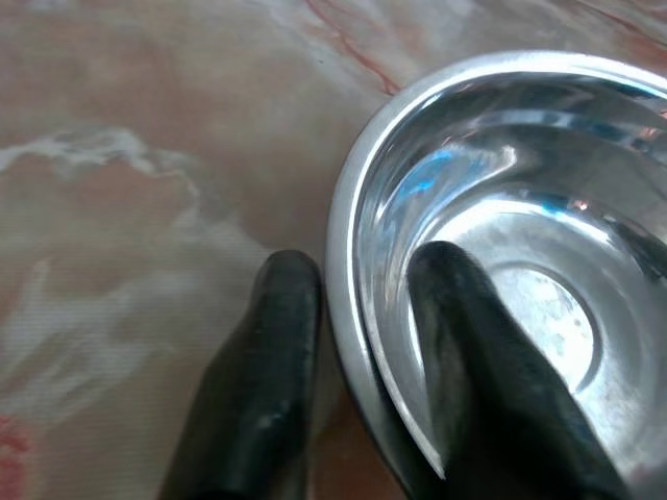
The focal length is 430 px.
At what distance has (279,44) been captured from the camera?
0.680 ft

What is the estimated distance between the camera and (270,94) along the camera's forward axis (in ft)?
0.604

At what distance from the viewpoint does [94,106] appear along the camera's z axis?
0.520 feet

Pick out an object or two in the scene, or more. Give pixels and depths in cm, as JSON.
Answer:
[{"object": "bowl", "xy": [547, 313], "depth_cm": 14.7}]

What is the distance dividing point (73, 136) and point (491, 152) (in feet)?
0.481

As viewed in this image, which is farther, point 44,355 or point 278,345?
point 44,355

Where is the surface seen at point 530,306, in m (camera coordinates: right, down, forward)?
(0.067, 0.020, 0.146)

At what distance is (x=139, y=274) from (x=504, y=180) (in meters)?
0.128

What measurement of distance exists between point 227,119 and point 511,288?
126mm

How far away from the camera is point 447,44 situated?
24.2 cm

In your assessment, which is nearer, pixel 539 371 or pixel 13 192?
pixel 539 371

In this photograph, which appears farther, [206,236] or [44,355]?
[206,236]

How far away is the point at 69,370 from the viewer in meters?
0.107

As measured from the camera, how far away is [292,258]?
9.4 centimetres

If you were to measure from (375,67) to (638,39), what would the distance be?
0.743 ft

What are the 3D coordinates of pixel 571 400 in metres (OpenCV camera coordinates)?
(0.033, 0.021, 0.059)

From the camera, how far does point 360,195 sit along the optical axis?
0.099 meters

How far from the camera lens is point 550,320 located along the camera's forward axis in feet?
0.478
